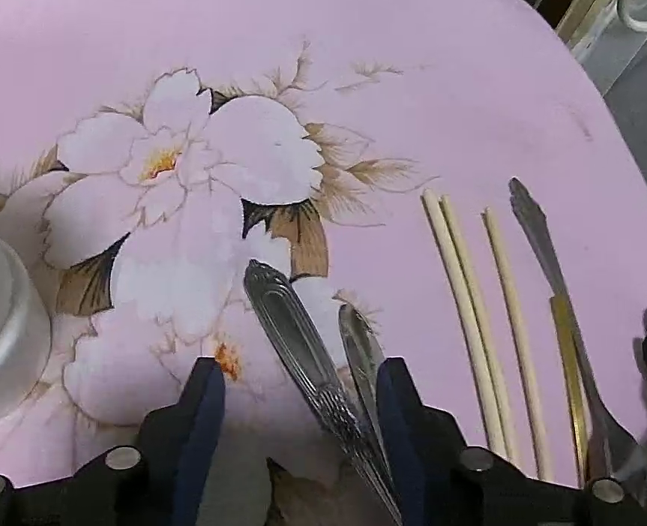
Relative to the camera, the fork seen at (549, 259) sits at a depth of 0.179 meters.
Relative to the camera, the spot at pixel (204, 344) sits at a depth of 0.126 meters.
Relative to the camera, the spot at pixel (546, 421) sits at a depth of 0.143 meters.
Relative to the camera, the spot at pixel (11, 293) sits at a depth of 0.096 meters.
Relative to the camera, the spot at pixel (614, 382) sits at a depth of 0.156 meters.
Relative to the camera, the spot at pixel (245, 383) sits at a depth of 0.124 meters.
